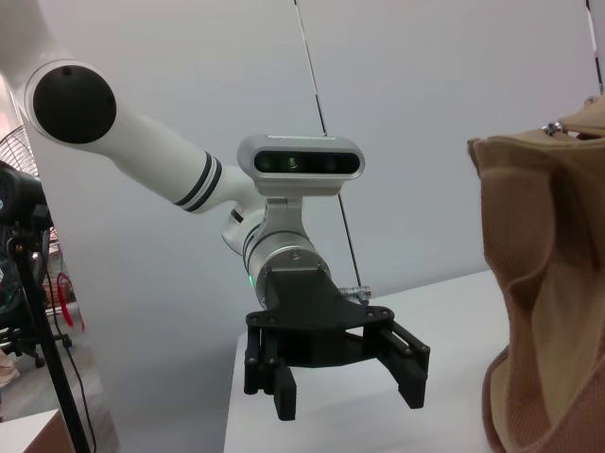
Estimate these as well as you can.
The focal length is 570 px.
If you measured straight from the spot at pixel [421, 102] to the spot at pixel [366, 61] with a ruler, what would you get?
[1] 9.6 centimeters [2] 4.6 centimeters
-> 1
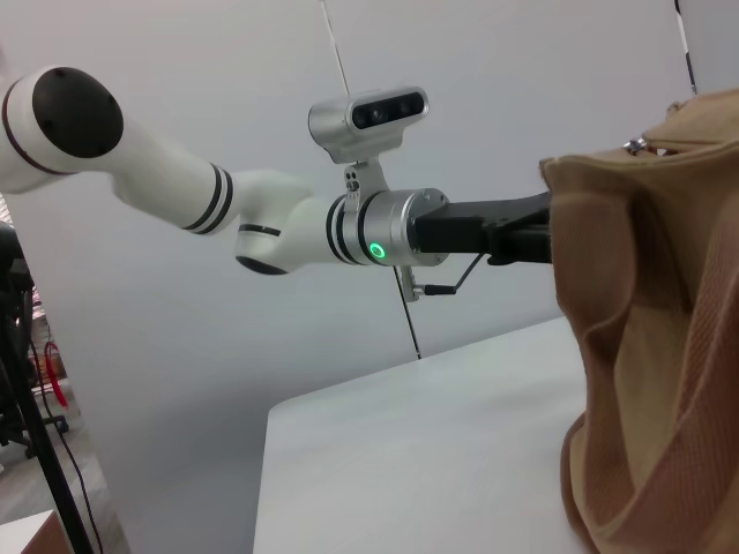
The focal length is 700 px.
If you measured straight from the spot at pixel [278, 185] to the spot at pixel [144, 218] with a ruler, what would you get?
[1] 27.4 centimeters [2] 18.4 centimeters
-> 1
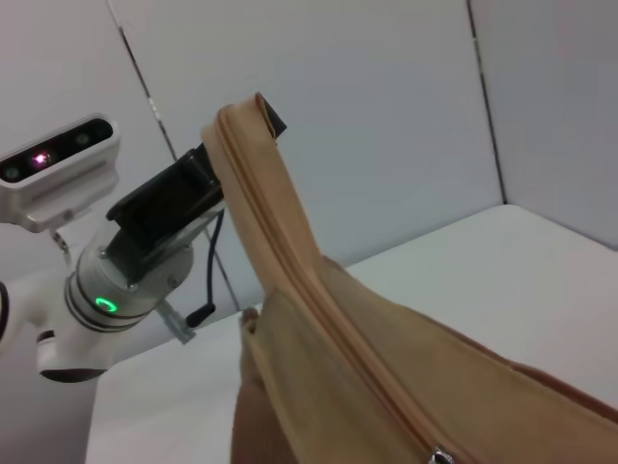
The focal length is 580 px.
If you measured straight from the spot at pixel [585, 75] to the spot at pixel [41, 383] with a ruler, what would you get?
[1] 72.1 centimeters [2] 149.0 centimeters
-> 1
